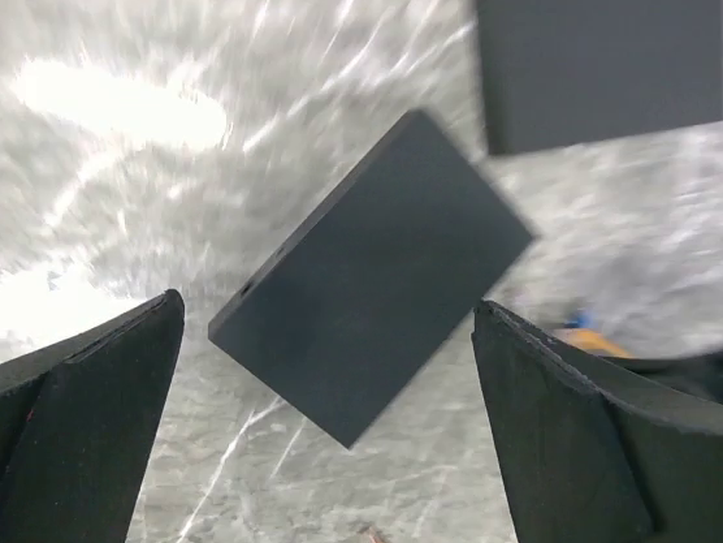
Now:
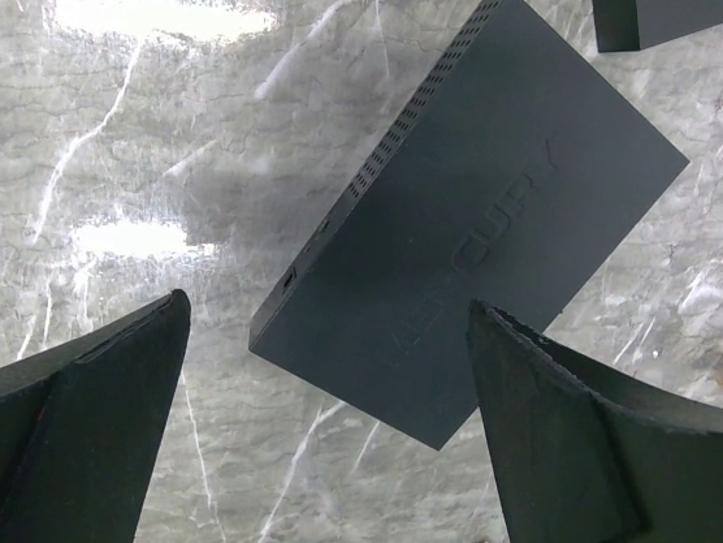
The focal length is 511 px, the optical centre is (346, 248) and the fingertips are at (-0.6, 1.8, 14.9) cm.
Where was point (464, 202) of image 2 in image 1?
[385, 244]
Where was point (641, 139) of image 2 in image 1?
[504, 217]
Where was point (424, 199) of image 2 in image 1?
[356, 236]
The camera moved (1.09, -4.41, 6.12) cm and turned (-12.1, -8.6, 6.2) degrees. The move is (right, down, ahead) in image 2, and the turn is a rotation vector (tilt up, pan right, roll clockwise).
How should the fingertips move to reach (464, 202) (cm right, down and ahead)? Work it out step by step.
In image 1: (385, 244)
Lens distortion: small
With the camera's turn undone = (385, 244) rotated by (12.1, 8.6, -6.2) degrees = (459, 124)
Shift in y = 124 − 202 = -78 px
Pixels from centre = 124 − 248 = -124 px
Depth = (focal length × move down − pixels from centre × move ahead) ÷ shift = (511 × (-4.41) − (-124) × 6.12) ÷ (-78) = (-2253.51 − (-758.88)) ÷ (-78) = -1494.63 ÷ (-78) = 19.2 cm
Right of the camera = (x − centre x) × depth ÷ focal length = (464 − 346) × 19.2 ÷ 511 = 4.4 cm
Down from the camera = (y − centre y) × depth ÷ focal length = (202 − 248) × 19.2 ÷ 511 = -1.7 cm
From the fingertips = (right, down, depth) − fingertips = (4.4, -1.7, 19.2) − (-0.6, 1.8, 14.9) = (5.0, -3.5, 4.3) cm
Between the fingers? no
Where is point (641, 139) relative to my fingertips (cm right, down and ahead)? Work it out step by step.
In image 1: (504, 217)
Lens distortion: small
With the camera's turn undone = (504, 217) rotated by (12.1, 8.6, -6.2) degrees = (591, 77)
Shift in y = 77 − 139 = -62 px
Pixels from centre = 77 − 248 = -171 px
Depth = (focal length × move down − pixels from centre × move ahead) ÷ shift = (511 × (-4.41) − (-171) × 6.12) ÷ (-62) = (-2253.51 − (-1046.52)) ÷ (-62) = -1206.99 ÷ (-62) = 19.5 cm
Right of the camera = (x − centre x) × depth ÷ focal length = (641 − 346) × 19.5 ÷ 511 = 11.3 cm
Down from the camera = (y − centre y) × depth ÷ focal length = (139 − 248) × 19.5 ÷ 511 = -4.2 cm
From the fingertips = (right, down, depth) − fingertips = (11.3, -4.2, 19.5) − (-0.6, 1.8, 14.9) = (11.9, -6.0, 4.6) cm
Between the fingers? no
